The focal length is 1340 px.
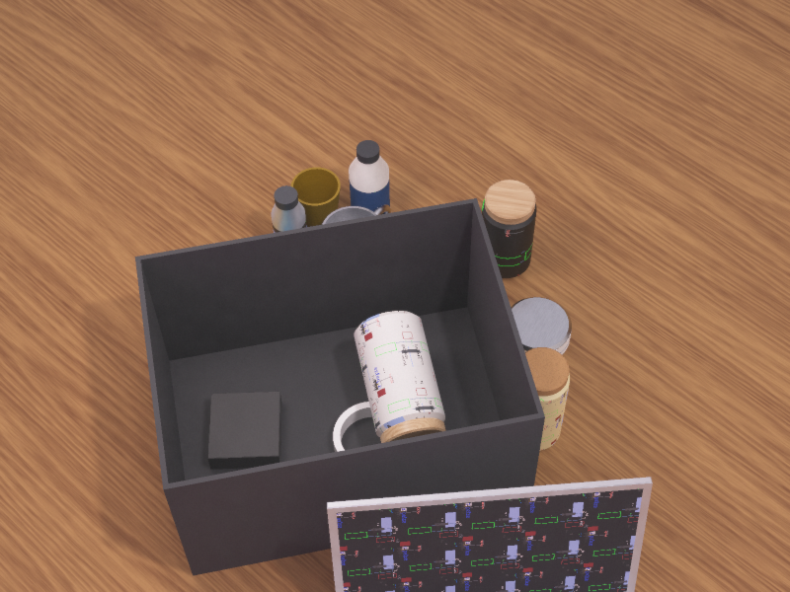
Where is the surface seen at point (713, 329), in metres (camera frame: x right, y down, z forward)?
(0.409, 0.042, 1.725)

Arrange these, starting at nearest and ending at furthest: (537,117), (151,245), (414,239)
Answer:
(414,239) → (151,245) → (537,117)

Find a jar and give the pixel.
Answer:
[399, 376]

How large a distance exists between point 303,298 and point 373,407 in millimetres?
178

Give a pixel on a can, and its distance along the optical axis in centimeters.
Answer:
(542, 324), 169.1 centimeters

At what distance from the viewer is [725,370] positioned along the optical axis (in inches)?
66.53

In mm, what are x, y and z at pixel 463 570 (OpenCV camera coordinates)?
(74, 297, 1451)

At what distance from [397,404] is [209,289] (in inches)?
10.45

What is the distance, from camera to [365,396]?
5.484ft

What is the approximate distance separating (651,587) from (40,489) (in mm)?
726

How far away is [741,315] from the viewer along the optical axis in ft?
5.699

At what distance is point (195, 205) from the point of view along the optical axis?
1851mm

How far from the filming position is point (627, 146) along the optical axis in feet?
6.241

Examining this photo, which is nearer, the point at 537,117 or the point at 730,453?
the point at 730,453

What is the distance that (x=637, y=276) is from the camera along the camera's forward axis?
1774mm

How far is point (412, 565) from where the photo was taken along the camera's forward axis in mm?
1437

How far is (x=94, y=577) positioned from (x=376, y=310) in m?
0.474

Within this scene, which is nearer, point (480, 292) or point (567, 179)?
point (480, 292)

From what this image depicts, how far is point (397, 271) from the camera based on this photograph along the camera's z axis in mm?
1649
